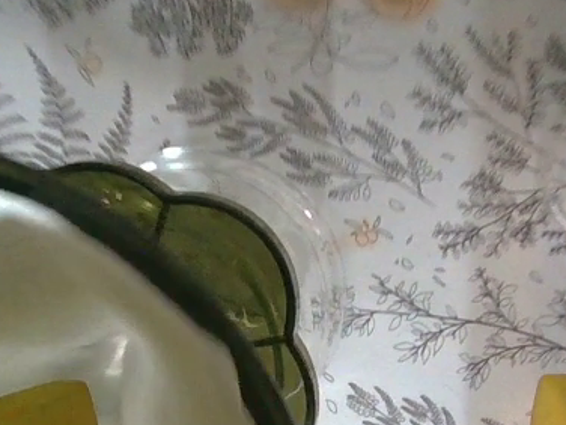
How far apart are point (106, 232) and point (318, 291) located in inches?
7.06

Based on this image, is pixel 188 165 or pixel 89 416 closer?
pixel 89 416

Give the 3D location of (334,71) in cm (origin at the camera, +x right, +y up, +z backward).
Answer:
(2.0, 5.5, -22.7)

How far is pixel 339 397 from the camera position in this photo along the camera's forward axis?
9.44 inches

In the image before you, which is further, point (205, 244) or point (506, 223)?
point (506, 223)

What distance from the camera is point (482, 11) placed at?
8.60 inches

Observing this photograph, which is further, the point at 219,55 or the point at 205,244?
the point at 219,55

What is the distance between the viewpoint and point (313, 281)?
236 mm

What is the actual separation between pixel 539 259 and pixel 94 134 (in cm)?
18.4

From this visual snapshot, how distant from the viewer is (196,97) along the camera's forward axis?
0.766 feet

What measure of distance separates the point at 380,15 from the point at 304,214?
83mm

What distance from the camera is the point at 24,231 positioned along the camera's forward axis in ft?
0.215

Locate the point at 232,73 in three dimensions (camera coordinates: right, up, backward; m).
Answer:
(-0.020, 0.055, -0.231)

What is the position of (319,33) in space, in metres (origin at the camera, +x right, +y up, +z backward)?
(0.014, 0.070, -0.226)

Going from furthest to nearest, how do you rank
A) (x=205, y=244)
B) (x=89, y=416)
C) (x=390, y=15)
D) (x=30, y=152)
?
(x=30, y=152)
(x=390, y=15)
(x=205, y=244)
(x=89, y=416)

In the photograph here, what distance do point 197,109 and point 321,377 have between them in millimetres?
118

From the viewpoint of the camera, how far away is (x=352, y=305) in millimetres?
236

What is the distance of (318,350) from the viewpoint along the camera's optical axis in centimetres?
23.9

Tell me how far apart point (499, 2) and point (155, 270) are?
0.202m

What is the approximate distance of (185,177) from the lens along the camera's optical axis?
0.779ft

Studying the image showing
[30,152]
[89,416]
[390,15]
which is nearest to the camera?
[89,416]

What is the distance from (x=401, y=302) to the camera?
233mm

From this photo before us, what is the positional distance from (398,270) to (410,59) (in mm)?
82
